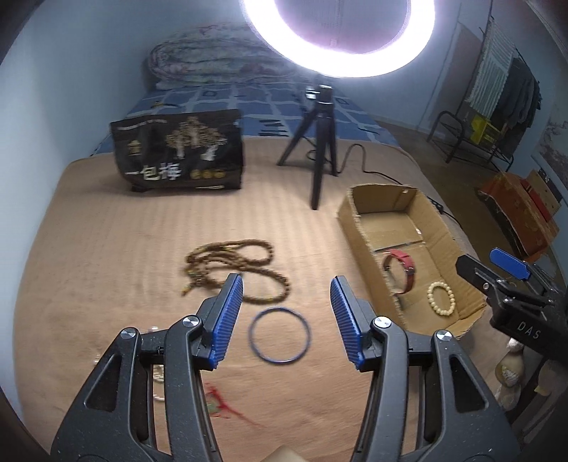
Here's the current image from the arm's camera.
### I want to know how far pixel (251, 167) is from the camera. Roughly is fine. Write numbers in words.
seventeen inches

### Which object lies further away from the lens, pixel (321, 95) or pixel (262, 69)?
pixel (262, 69)

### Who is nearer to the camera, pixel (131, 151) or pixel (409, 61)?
pixel (409, 61)

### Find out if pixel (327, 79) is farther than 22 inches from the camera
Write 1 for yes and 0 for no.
0

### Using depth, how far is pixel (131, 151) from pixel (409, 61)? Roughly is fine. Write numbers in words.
eighteen inches

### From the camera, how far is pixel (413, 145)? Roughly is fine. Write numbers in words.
fifty-eight inches

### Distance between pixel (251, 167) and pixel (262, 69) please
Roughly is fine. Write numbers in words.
twenty-nine inches

